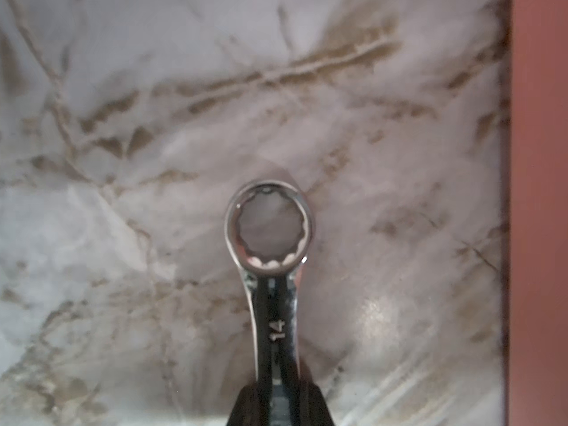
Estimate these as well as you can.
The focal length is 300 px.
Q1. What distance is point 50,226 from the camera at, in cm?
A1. It's about 7.7 cm away.

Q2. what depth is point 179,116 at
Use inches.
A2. Somewhere near 2.8 in.

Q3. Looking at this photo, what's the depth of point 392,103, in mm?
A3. It's about 72 mm away.

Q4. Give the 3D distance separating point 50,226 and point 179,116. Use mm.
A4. 44 mm

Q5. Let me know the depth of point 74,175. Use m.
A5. 0.074 m.

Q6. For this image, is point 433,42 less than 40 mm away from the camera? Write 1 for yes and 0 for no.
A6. 0

